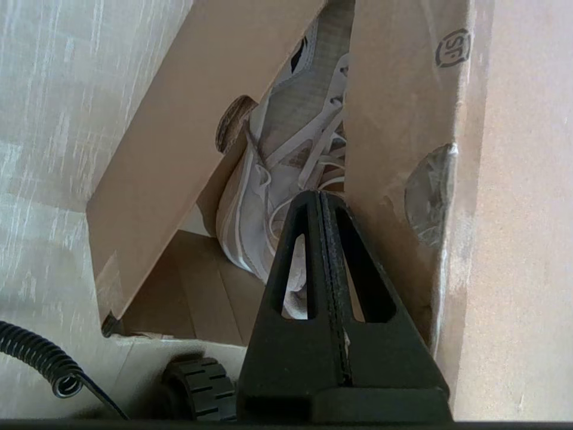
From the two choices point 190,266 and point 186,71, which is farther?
point 190,266

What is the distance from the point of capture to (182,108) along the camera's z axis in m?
0.229

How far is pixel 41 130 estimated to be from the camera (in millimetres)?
266

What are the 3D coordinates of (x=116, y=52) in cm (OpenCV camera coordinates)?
(-11.4, -10.9, 25.7)

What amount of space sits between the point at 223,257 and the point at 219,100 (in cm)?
18.5

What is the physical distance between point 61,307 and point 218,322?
0.620 ft

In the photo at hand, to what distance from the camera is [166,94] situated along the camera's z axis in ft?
0.828

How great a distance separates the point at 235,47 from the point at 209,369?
0.378 meters

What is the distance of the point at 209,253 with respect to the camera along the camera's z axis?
13.90 inches

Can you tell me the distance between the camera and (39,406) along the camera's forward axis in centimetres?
45.5

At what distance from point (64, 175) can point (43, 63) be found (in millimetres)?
84

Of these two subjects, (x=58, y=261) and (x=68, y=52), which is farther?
(x=58, y=261)

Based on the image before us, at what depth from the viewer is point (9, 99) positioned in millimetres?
245

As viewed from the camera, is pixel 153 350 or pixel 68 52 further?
pixel 153 350

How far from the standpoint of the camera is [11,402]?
432 millimetres

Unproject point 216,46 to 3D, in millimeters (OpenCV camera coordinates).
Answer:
(-40, -95, 218)

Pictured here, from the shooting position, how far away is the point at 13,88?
243mm
